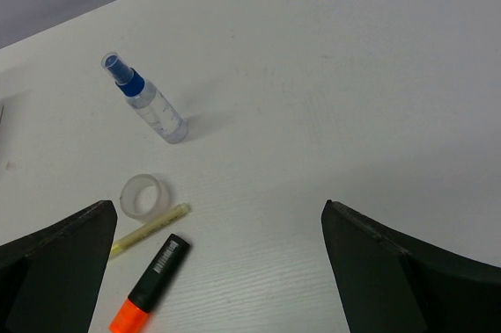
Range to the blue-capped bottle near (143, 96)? 32.5 centimetres
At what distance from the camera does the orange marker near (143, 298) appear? 31.7 centimetres
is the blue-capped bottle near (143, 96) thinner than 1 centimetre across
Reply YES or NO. NO
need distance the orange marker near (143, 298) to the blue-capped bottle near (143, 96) 18.7 centimetres
